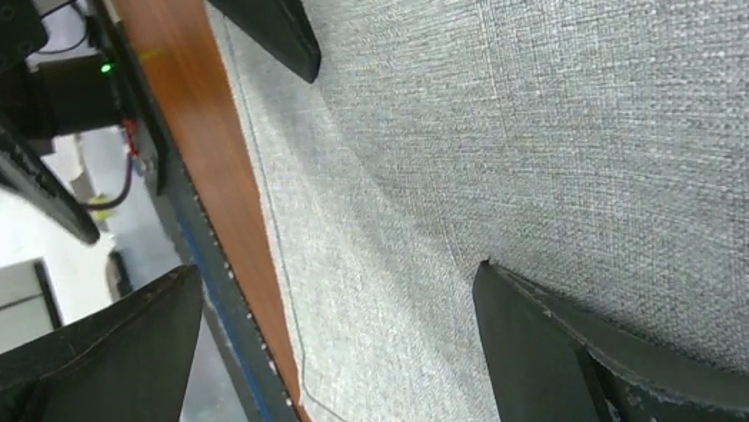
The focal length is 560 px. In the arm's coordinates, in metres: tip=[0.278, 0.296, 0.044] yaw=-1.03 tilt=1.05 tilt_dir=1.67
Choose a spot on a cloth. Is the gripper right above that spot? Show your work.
Cloth: pixel (549, 95)
Going straight down, the gripper lands at: (433, 240)
Gap right in the image ≈ 0.031 m
Gap up in the image ≈ 0.052 m
Image right, in the arm's axes = (cos(yaw), sin(yaw)) = (cos(-1.03), sin(-1.03)) = (0.515, -0.857)
Image up, in the arm's axes = (-sin(yaw), cos(yaw)) = (0.857, 0.515)
Move = gap right * image right + gap up * image up = 0.031 * (0.515, -0.857) + 0.052 * (0.857, 0.515) = (0.061, 0.000) m
Target = tip + move = (0.278, 0.296) + (0.061, 0.000) = (0.339, 0.296) m
Distance to move = sqrt(0.061^2 + 0.000^2) = 0.061 m
Lined up (within 0.02 m)? 0.061 >= 0.02, so no
